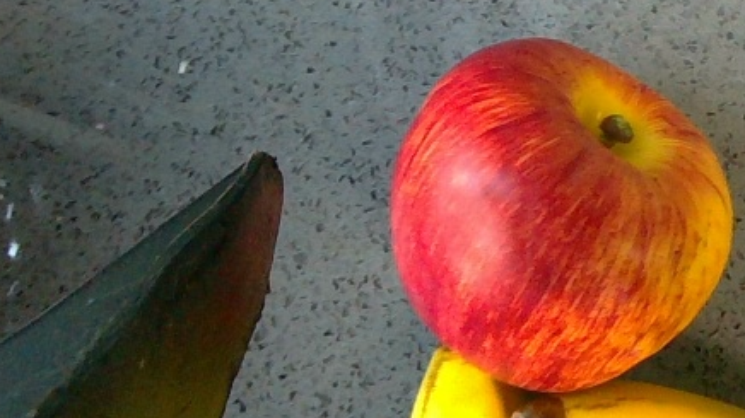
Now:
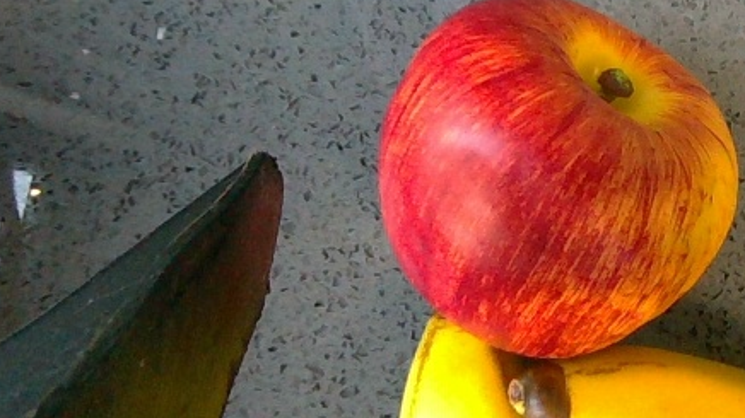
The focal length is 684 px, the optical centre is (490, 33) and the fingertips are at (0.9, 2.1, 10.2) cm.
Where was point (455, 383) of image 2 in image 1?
[459, 413]
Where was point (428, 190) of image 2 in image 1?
[438, 229]
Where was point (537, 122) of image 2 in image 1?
[542, 169]
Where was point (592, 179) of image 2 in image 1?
[592, 224]
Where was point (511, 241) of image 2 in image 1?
[516, 280]
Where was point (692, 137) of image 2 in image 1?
[689, 183]
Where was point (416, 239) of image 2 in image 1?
[425, 276]
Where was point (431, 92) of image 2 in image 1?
[442, 137]
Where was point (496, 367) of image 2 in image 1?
[499, 400]
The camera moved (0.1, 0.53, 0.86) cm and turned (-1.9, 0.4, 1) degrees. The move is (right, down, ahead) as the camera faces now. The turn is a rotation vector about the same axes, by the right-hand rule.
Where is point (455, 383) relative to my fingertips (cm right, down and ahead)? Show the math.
Same point in image 1: (459, 413)
Lens distortion: small
Corrected for the turn = (459, 413) rotated by (1.9, -0.4, -1) degrees = (461, 384)
Shift in x = 461 - 455 = 6 px, too small to triangulate
Estimated depth: about 14.5 cm
Right of the camera = (x - centre x) * depth / focal length = (455 - 490) * 14.5 / 684 = -0.7 cm
Down from the camera = (y - centre y) * depth / focal length = (383 - 33) * 14.5 / 684 = 7.4 cm
Offset = (right, down, depth) - fingertips = (-0.7, 7.4, 14.5) - (0.9, 2.1, 10.2) = (-1.6, 5.3, 4.3) cm
Would closing now pinch that exact spot? no
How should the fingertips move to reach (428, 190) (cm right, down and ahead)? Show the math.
Same point in image 1: (438, 229)
Lens distortion: small
Corrected for the turn = (438, 229) rotated by (1.9, -0.4, -1) degrees = (437, 206)
Shift in y = 206 - 190 = 16 px
Pixels from centre = 206 - 33 = 173 px
Depth = (focal length * move down - pixels from centre * move ahead) / shift = (684 * 0.53 - 173 * 0.86) / 16 = (362.52 - 148.78) / 16 = 213.74 / 16 = 13.4 cm
Right of the camera = (x - centre x) * depth / focal length = (428 - 490) * 13.4 / 684 = -1.2 cm
Down from the camera = (y - centre y) * depth / focal length = (190 - 33) * 13.4 / 684 = 3.1 cm
Offset = (right, down, depth) - fingertips = (-1.2, 3.1, 13.4) - (0.9, 2.1, 10.2) = (-2.1, 1.0, 3.2) cm
Would closing now pinch that exact spot? no
